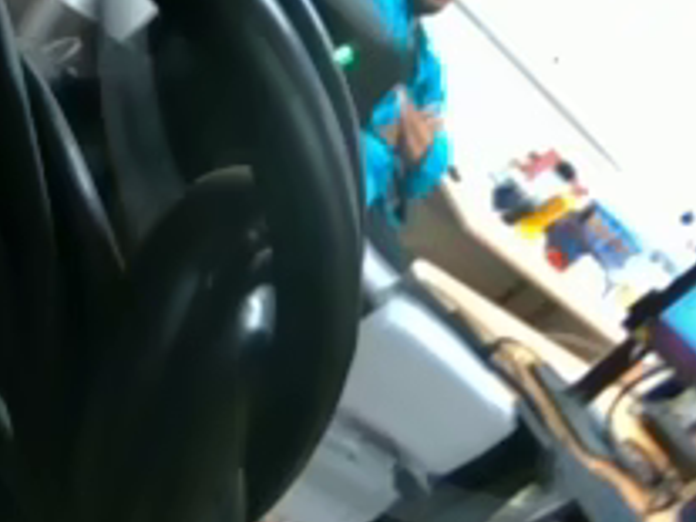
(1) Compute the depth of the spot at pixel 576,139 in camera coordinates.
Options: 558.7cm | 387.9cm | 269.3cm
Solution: 387.9cm
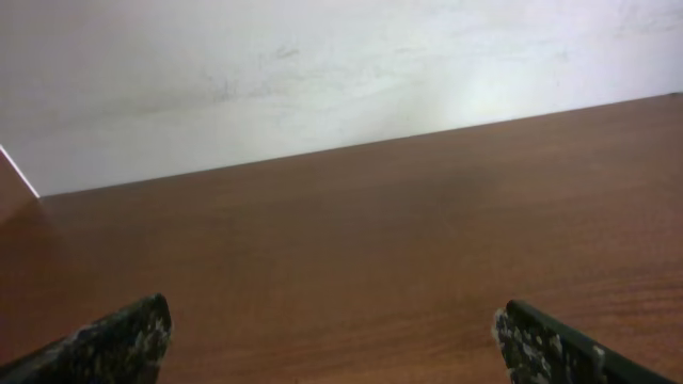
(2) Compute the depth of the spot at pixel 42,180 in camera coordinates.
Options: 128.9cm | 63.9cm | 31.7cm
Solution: 63.9cm
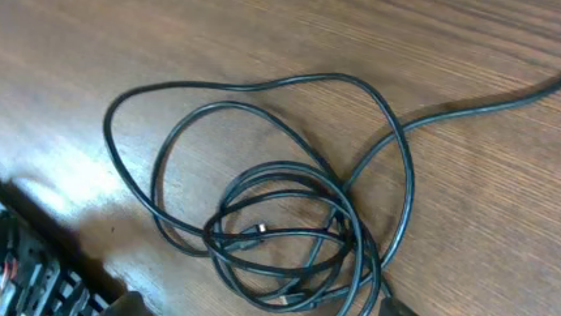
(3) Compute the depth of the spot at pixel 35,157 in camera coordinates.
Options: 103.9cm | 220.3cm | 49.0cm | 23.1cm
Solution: 49.0cm
